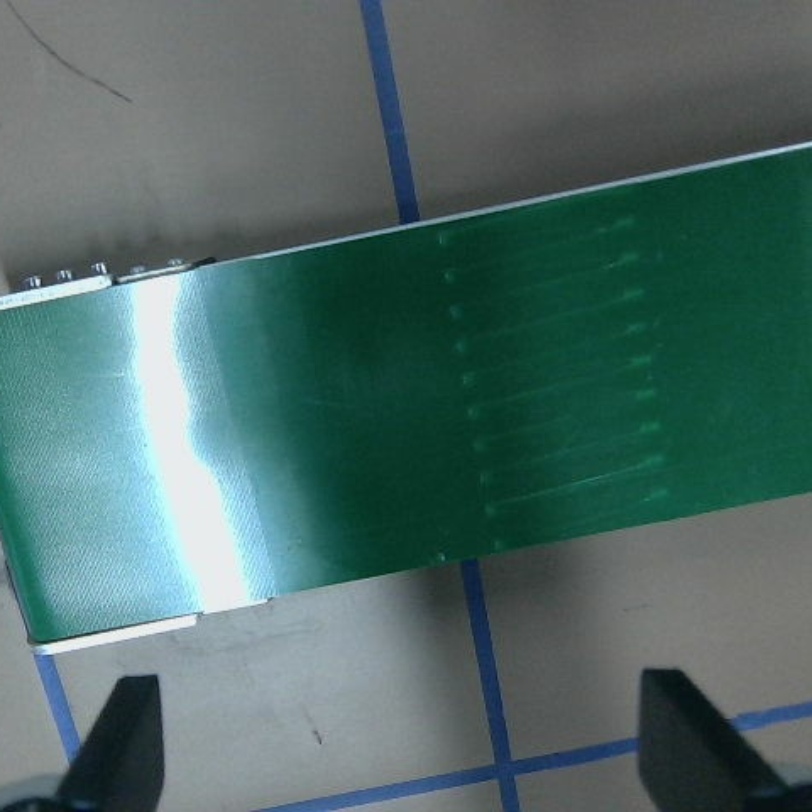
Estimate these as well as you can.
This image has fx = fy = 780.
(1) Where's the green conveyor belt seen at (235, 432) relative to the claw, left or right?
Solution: left
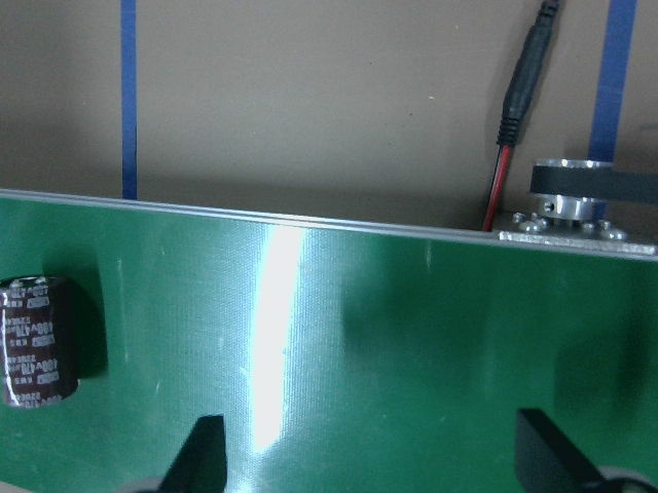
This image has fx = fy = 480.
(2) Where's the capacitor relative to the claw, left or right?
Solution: left
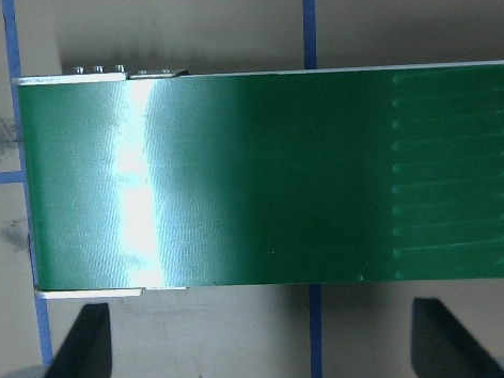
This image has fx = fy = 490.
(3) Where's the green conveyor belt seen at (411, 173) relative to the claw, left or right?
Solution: right
